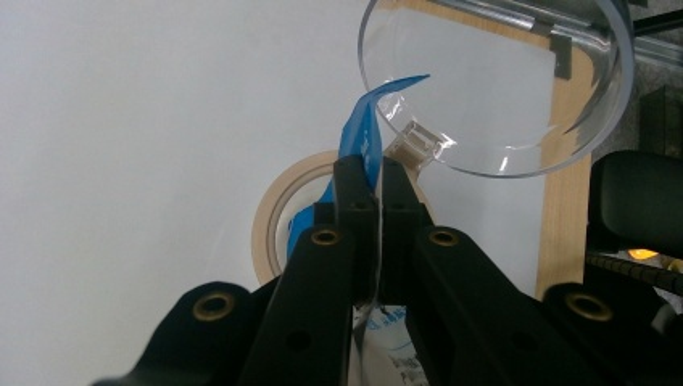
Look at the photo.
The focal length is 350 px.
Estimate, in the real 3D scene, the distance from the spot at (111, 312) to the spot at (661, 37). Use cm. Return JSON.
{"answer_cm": 160.7}

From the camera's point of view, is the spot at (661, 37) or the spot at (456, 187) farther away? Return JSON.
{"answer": "spot at (661, 37)"}

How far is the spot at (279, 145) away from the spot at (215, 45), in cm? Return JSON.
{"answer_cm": 9.2}

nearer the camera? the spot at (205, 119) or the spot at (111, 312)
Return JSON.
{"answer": "spot at (111, 312)"}

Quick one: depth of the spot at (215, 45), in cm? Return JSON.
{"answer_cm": 26.1}

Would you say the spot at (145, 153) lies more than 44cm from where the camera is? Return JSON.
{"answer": false}

